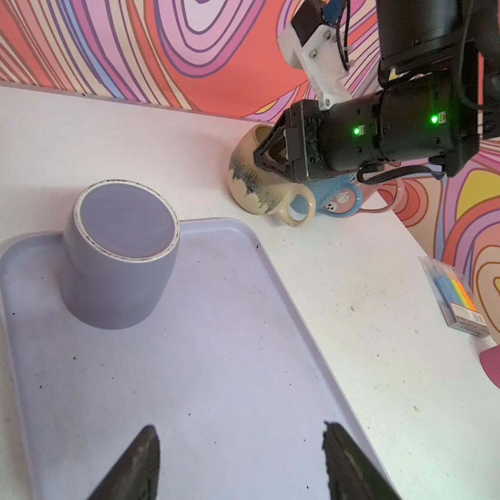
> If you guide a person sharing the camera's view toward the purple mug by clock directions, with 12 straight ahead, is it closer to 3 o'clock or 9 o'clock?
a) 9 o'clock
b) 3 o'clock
a
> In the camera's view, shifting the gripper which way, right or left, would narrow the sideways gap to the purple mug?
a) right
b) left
b
